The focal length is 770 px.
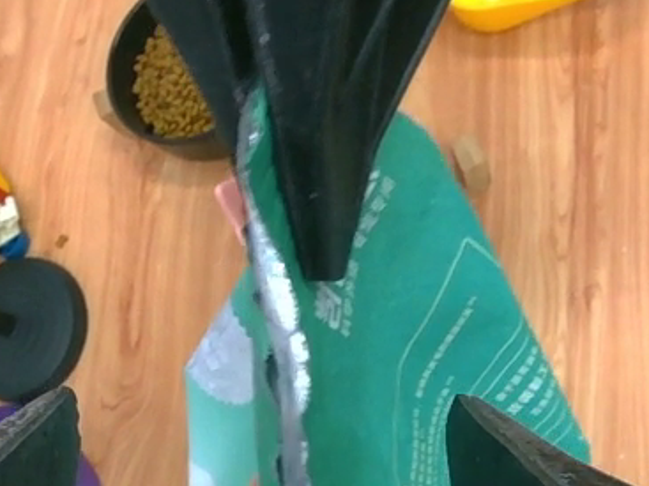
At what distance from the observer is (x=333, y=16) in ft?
0.39

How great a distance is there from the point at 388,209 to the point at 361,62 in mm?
50

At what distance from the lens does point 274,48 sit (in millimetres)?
123

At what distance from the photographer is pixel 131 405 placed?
51.9 cm

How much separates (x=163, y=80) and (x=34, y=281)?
175mm

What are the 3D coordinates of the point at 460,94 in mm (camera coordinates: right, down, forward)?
(87, -95, 517)

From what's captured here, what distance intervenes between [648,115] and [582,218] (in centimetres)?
7.3

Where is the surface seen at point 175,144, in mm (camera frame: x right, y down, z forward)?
(-99, -65, 509)

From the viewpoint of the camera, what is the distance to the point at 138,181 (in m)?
0.57

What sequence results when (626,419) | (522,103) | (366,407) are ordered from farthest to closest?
(522,103) → (626,419) → (366,407)

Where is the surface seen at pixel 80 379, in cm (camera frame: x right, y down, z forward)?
(-17.6, 9.8, 53.4)

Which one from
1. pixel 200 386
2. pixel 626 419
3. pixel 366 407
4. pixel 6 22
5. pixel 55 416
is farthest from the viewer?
pixel 6 22

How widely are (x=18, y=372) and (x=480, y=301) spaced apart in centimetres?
42.6

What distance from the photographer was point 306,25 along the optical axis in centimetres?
12.0

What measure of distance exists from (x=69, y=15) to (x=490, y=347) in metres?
0.54

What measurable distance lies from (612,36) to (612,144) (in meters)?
0.07

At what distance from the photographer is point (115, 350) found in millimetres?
534

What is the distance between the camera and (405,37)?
0.16m

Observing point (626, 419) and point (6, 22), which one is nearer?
point (626, 419)

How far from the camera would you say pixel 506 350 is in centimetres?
21.6

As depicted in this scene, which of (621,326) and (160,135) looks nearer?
(621,326)

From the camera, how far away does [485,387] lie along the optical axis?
21.1cm

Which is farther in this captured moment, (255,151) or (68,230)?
(68,230)
